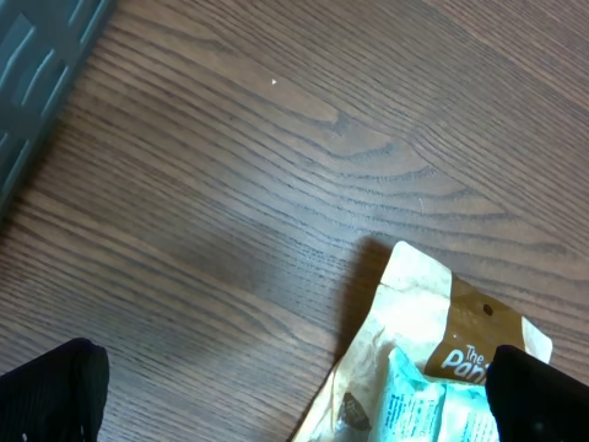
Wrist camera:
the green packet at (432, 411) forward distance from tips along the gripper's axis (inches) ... 2.6
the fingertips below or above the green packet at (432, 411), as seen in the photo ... above
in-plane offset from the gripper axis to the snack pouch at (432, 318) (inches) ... right: 3.0, down: 2.8
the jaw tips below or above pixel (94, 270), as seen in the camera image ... below
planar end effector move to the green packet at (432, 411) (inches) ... right: 2.8, down: 3.9
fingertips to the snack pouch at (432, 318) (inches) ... 5.8
